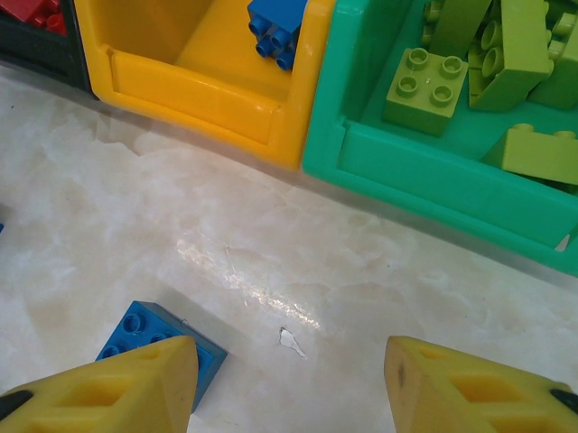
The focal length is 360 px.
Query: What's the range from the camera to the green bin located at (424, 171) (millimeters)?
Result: approx. 137 millimeters
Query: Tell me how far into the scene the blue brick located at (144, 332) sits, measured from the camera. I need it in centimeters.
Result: approx. 15.9 centimeters
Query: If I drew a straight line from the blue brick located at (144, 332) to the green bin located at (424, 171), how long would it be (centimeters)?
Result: approx. 13.8 centimeters
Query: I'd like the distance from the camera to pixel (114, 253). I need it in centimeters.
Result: approx. 19.4 centimeters
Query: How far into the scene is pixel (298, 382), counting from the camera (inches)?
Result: approx. 6.4 inches
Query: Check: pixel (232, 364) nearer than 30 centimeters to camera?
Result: yes
